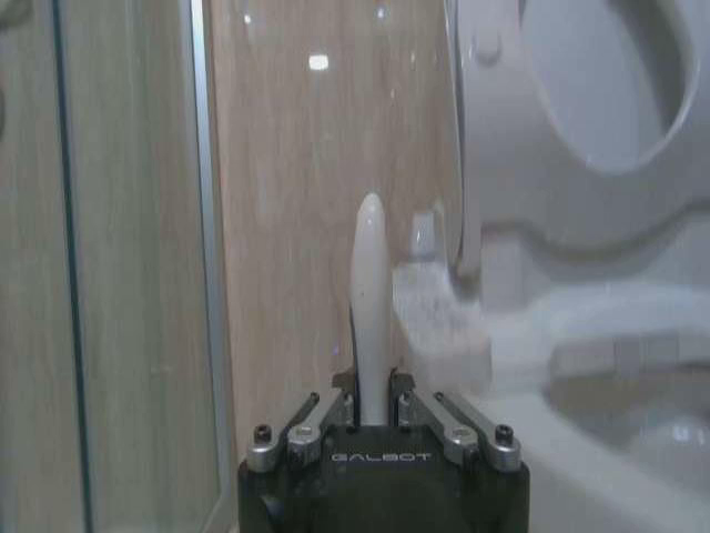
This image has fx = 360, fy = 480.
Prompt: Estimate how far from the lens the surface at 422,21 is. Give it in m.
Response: Around 0.74 m

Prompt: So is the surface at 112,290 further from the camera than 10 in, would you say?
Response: Yes

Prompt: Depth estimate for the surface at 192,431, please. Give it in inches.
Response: Around 24 in

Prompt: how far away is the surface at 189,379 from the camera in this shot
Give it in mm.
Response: Around 621 mm

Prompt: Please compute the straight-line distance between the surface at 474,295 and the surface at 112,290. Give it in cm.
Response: Around 68 cm

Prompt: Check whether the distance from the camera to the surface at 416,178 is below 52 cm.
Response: No

